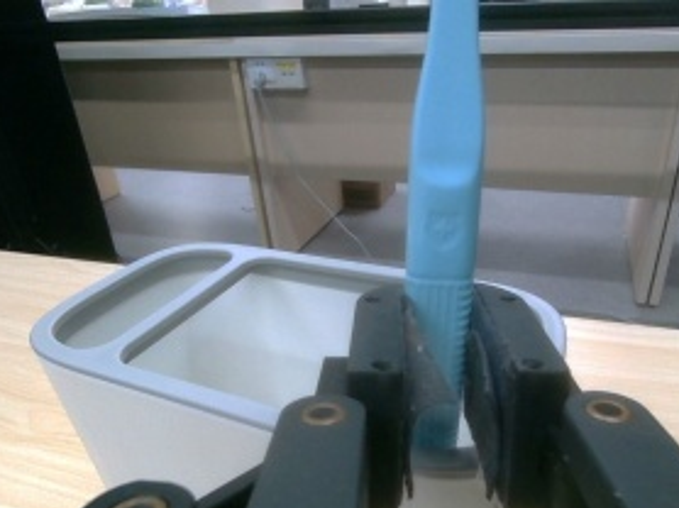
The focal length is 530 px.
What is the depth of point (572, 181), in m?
1.395
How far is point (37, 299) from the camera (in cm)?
40.4
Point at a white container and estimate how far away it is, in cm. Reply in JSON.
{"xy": [189, 345], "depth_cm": 17.9}
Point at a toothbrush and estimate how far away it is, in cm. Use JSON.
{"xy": [448, 140], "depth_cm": 8.6}
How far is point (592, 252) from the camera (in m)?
1.835
